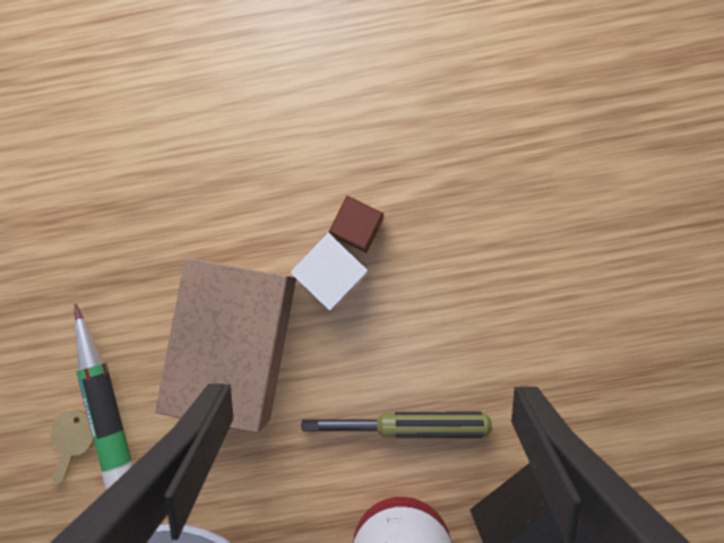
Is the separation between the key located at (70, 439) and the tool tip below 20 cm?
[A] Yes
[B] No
[B] No
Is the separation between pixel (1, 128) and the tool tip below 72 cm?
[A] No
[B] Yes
[B] Yes
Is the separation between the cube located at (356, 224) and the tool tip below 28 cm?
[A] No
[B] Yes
[B] Yes
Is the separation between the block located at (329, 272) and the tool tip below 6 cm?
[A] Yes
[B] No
[B] No
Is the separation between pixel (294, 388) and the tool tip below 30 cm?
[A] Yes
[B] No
[A] Yes
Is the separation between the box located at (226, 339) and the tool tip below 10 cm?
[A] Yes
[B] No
[B] No
